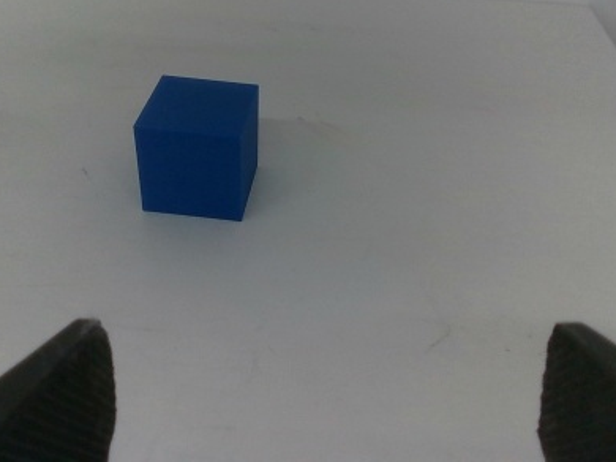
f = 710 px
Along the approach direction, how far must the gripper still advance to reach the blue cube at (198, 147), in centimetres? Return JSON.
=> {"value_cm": 22.4}
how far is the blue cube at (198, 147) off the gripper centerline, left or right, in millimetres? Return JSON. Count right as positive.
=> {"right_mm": -54}
